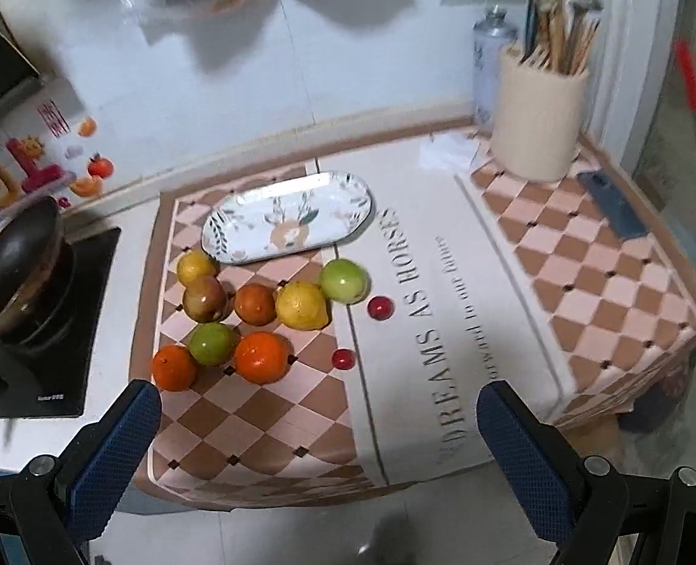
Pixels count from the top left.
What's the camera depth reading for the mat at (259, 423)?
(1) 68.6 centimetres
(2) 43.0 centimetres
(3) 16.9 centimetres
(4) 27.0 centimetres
2
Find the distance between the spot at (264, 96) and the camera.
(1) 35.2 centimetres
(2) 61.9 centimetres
2
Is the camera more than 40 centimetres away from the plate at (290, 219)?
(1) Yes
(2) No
1
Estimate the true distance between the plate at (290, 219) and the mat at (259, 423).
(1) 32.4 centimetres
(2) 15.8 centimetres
1
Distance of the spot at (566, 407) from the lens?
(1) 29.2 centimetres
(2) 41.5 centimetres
2
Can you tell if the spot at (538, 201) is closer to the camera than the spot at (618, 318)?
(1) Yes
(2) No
2
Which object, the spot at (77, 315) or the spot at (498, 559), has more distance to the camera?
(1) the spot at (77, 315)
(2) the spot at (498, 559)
2
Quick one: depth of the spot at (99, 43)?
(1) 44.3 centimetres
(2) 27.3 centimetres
1
